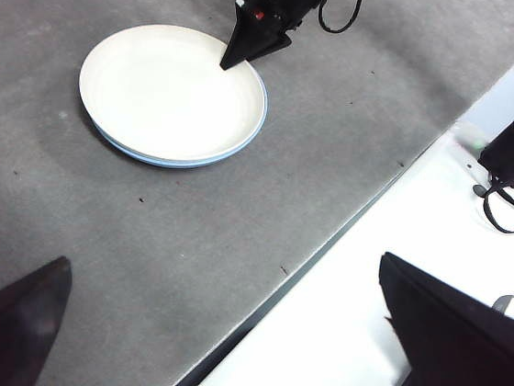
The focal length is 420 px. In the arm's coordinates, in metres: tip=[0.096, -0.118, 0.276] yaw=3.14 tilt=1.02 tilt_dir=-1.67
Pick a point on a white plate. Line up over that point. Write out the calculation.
White plate: pixel (167, 93)
Where the gripper would land: below the image
Gap right in the image ≈ -0.033 m
Gap up in the image ≈ 0.307 m
Image right, in the arm's axes = (cos(yaw), sin(yaw)) = (cos(3.14), sin(3.14)) = (-1.000, 0.002)
Image up, in the arm's axes = (-sin(yaw), cos(yaw)) = (-0.002, -1.000)
Move = gap right * image right + gap up * image up = -0.033 * (-1.000, 0.002) + 0.307 * (-0.002, -1.000) = (0.032, -0.307) m
Goal = tip + move = (0.096, -0.118) + (0.032, -0.307) = (0.128, -0.425) m
Length of the move = sqrt(0.032^2 + (-0.307)^2) = 0.309 m
Lined up before the move (within 0.02 m)? 0.309 >= 0.02, so no
